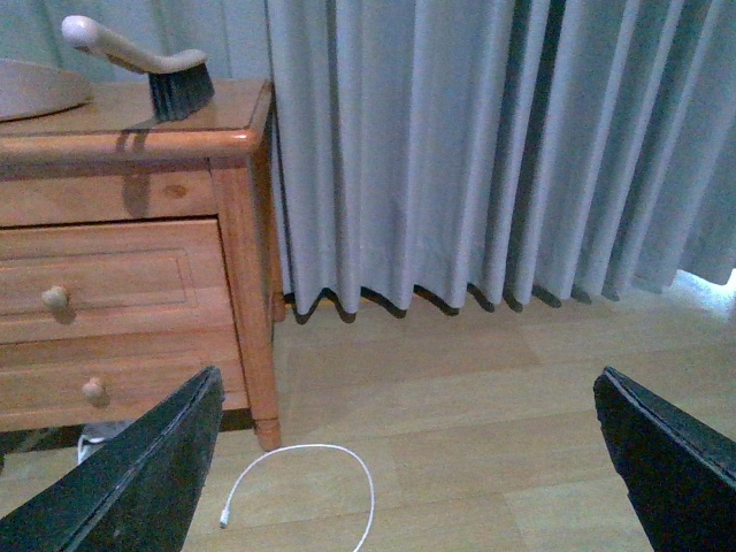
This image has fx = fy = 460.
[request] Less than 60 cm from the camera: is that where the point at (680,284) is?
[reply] No.
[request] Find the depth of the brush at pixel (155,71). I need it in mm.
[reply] 468 mm.
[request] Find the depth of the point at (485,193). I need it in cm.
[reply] 88.6 cm.
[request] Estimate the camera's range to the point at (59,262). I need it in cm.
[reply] 49.8 cm.
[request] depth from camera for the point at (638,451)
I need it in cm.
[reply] 8.6 cm.
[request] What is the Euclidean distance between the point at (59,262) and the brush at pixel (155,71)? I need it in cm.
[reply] 23.2 cm.
